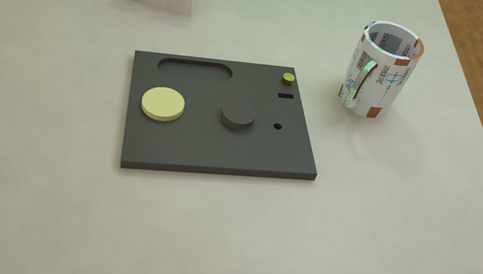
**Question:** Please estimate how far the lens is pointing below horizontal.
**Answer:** 46 deg

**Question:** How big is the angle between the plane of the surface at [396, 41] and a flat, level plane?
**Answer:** 90 deg

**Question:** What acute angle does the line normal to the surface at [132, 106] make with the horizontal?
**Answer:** 90 deg

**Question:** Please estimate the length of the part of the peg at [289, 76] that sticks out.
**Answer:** 0.9 cm

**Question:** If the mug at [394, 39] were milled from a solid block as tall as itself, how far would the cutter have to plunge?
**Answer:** 8.9 cm

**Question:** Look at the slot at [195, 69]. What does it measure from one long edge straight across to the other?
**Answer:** 3.6 cm

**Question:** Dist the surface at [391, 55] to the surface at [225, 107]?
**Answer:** 19.7 cm

